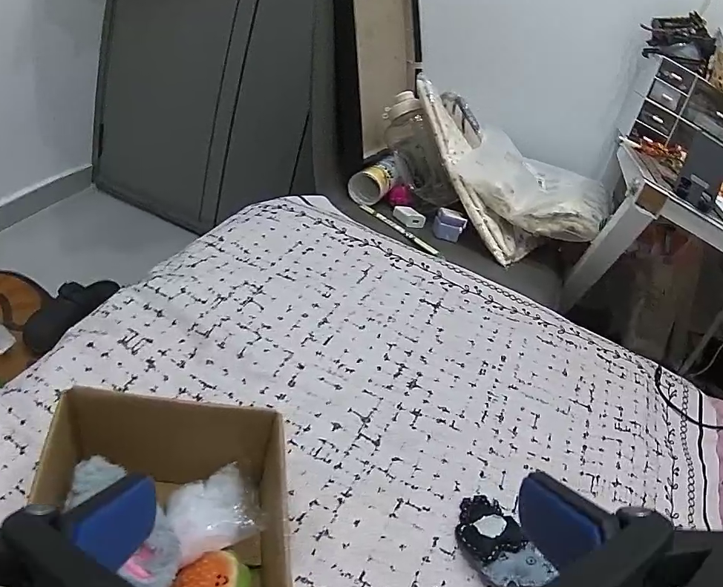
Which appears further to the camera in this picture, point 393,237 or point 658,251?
point 658,251

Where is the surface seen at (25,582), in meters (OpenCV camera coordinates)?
(-0.058, 0.048, 0.072)

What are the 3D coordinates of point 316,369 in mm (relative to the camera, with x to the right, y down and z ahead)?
(-44, 75, 541)

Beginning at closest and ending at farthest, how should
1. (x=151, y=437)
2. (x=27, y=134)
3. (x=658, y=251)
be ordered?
(x=151, y=437)
(x=658, y=251)
(x=27, y=134)

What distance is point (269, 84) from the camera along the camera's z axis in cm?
131.6

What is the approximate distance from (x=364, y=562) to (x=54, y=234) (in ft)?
4.592

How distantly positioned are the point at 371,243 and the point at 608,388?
37.3 cm

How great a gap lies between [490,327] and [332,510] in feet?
1.159

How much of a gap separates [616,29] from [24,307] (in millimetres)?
1446

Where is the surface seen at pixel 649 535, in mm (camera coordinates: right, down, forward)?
(50, 40, 79)

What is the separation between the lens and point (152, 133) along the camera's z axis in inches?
59.69

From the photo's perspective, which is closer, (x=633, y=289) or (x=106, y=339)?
(x=106, y=339)

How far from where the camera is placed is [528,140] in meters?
1.144

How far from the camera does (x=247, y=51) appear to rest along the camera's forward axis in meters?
1.293

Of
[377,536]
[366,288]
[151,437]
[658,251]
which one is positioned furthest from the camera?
[658,251]

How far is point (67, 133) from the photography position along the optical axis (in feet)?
4.816

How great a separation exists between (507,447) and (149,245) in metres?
1.252

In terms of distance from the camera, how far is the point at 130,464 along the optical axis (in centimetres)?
37.9

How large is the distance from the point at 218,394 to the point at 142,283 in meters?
0.176

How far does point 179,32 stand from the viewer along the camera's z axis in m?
1.332

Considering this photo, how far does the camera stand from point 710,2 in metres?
0.822

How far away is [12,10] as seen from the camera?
105.3 centimetres

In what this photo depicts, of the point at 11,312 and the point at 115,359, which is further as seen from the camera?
the point at 11,312
